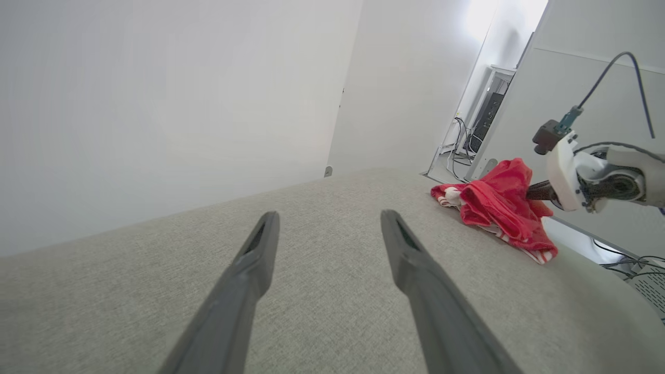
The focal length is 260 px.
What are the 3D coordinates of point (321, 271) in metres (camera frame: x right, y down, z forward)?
(-0.008, 0.079, 0.213)

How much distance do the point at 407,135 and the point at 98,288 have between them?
926 millimetres

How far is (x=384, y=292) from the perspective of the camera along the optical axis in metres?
0.205

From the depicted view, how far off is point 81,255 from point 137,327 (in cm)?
9.4

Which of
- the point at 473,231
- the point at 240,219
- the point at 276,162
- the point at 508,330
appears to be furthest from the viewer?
the point at 276,162

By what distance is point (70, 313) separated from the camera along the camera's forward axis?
14.9cm

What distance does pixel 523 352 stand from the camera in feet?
0.601

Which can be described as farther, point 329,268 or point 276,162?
point 276,162

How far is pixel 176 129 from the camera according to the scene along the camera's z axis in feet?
1.153

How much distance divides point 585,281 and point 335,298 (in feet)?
1.044

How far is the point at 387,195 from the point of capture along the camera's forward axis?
373 millimetres

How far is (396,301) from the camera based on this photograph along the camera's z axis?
199 mm

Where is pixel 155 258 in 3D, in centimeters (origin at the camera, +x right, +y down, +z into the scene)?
(-14.1, 6.6, 20.0)

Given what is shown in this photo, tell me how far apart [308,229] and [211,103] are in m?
0.247

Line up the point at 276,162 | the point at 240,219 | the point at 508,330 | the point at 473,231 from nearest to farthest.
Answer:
the point at 508,330 → the point at 240,219 → the point at 473,231 → the point at 276,162

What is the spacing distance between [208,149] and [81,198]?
0.166m

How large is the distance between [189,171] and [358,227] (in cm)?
27.9

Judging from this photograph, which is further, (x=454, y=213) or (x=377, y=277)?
(x=454, y=213)

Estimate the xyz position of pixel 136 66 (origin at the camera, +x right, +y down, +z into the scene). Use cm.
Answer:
(-22.8, -12.9, 28.9)

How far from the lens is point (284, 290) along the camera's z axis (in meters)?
0.191

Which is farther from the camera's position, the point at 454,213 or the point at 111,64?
the point at 454,213

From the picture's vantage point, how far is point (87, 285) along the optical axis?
169 mm

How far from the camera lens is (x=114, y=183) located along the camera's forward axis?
324mm
